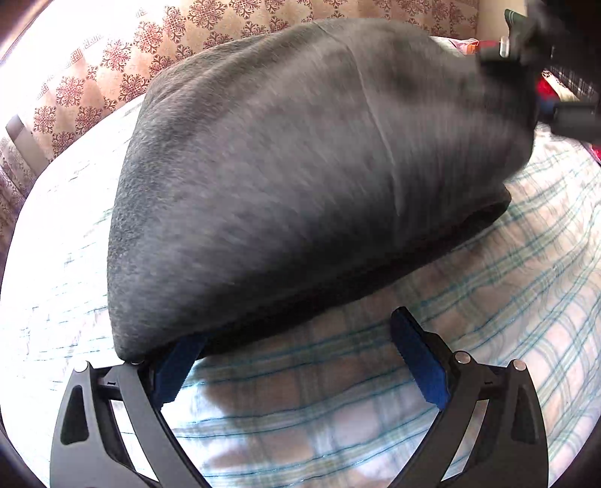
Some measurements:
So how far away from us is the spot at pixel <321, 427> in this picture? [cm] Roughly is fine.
9 centimetres
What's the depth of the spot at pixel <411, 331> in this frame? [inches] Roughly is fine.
3 inches
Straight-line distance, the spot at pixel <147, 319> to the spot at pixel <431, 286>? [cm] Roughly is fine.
14 centimetres
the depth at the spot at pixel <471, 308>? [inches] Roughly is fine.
4 inches
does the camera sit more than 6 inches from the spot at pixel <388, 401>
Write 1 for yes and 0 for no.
0
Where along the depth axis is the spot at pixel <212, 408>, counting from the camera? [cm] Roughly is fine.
10 centimetres
